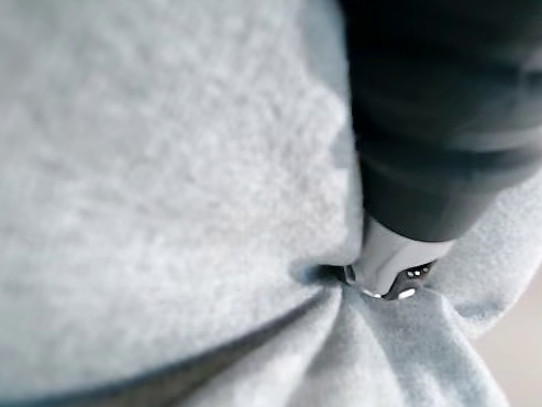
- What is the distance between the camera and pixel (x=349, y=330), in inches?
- 3.3 inches.
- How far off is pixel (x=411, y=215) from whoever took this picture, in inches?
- 2.7 inches.
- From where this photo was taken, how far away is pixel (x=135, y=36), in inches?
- 1.8 inches.
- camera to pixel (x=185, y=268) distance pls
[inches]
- 2.5 inches.
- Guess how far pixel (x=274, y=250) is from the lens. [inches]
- 2.8 inches.
